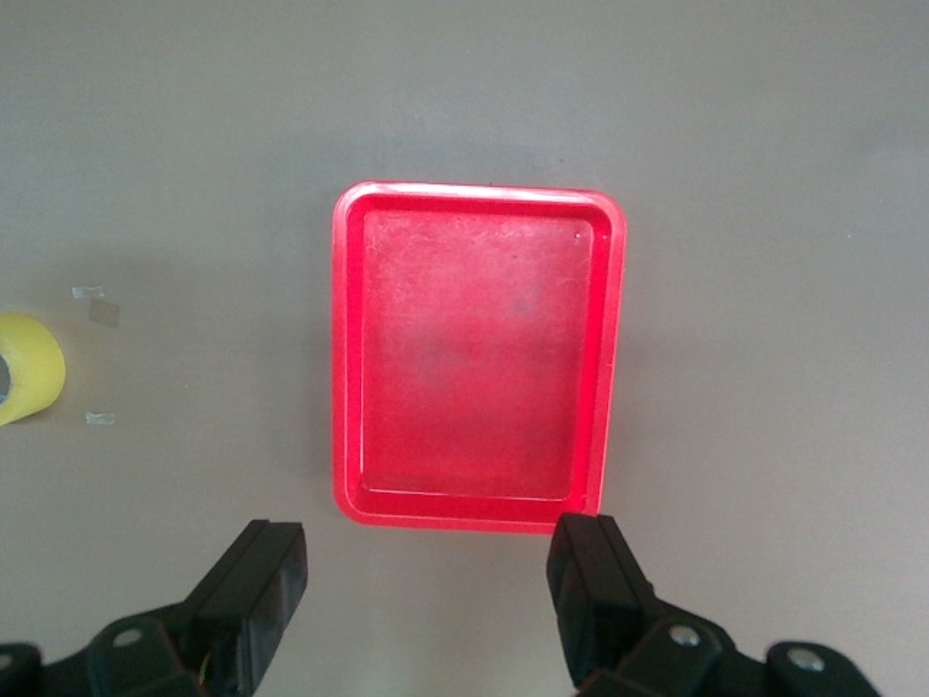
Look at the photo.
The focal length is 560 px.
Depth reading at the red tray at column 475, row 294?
approximately 545 mm
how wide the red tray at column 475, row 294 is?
approximately 264 mm
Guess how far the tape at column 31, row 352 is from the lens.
approximately 538 mm
